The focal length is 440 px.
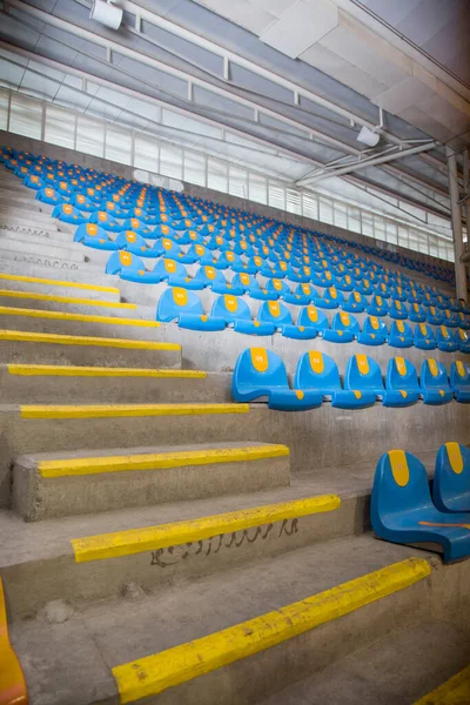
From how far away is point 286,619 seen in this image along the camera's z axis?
84 cm

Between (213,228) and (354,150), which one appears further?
(354,150)

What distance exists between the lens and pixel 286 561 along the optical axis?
3.68 feet

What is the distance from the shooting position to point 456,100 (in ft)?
19.4

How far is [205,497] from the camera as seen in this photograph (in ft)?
4.14

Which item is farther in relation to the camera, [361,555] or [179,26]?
[179,26]

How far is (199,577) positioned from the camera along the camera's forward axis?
1018 mm

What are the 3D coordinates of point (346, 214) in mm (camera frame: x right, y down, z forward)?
(2813, -3498, 11242)

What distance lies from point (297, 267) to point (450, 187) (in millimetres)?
4006

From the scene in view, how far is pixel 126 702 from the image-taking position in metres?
0.64

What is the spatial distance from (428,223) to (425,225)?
0.34 m

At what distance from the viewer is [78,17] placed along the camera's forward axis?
525 centimetres

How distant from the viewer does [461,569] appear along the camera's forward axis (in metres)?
1.25

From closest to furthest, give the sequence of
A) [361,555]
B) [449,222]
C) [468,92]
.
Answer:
[361,555] → [468,92] → [449,222]

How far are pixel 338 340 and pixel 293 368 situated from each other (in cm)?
40

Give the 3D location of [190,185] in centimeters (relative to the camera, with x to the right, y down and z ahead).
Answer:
(-80, -303, 803)

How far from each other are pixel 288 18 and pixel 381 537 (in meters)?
5.31

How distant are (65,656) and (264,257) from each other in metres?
4.76

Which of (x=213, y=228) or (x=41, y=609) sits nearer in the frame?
(x=41, y=609)

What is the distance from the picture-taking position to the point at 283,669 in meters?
0.83

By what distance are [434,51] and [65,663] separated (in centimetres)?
668

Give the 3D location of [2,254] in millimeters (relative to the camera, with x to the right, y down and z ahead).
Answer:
(-1402, -593, 2682)

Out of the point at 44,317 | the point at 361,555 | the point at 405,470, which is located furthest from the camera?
the point at 44,317
